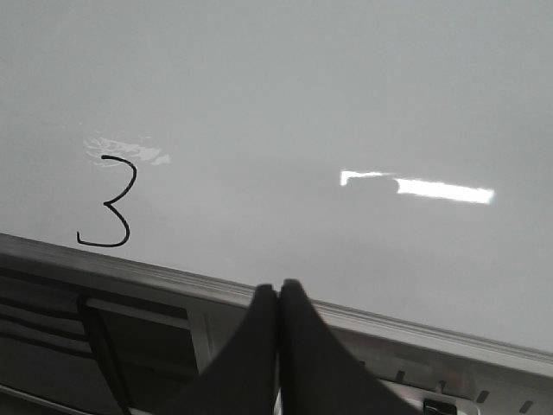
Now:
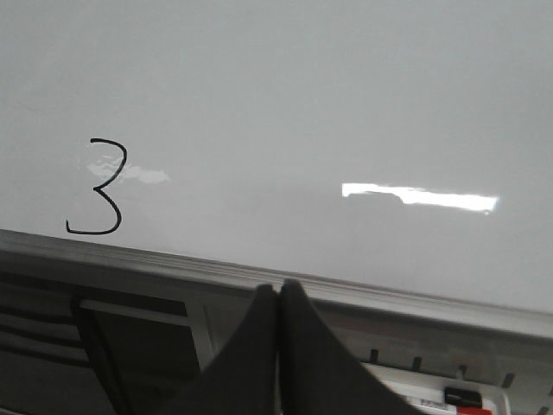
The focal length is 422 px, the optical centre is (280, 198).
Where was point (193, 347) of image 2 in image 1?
[192, 347]
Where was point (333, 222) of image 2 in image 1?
[328, 251]
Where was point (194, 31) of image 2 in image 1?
[206, 60]
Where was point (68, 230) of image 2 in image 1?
[79, 241]
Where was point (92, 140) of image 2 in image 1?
[103, 157]
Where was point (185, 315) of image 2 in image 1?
[186, 318]
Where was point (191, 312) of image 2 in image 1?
[191, 317]
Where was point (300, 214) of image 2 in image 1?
[298, 241]
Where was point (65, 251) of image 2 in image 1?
[75, 260]
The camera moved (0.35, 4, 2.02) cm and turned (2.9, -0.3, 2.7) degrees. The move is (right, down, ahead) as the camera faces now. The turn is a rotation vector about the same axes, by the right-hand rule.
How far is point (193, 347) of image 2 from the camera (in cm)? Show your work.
Match in image 1: (192, 347)
Lens distortion: small
With the camera's turn undone = (192, 347) rotated by (-2.9, 0.3, -2.7) degrees = (200, 375)
Parallax in y = 375 - 347 = 28 px
Pixels from centre = 375 - 198 = 177 px
Depth = (focal length * move down - pixels from centre * move ahead) / parallax = (422 * 4 - 177 * 2.02) / 28 = (1688 - 357.54) / 28 = 1330.46 / 28 = 47.5 cm
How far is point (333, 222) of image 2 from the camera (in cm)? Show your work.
Match in image 1: (328, 251)
Lens distortion: small
With the camera's turn undone = (328, 251) rotated by (-2.9, 0.3, -2.7) degrees = (334, 270)
Parallax in y = 270 - 222 = 48 px
Pixels from centre = 270 - 198 = 72 px
Depth = (focal length * move down - pixels from centre * move ahead) / parallax = (422 * 4 - 72 * 2.02) / 48 = (1688 - 145.44) / 48 = 1542.56 / 48 = 32.1 cm
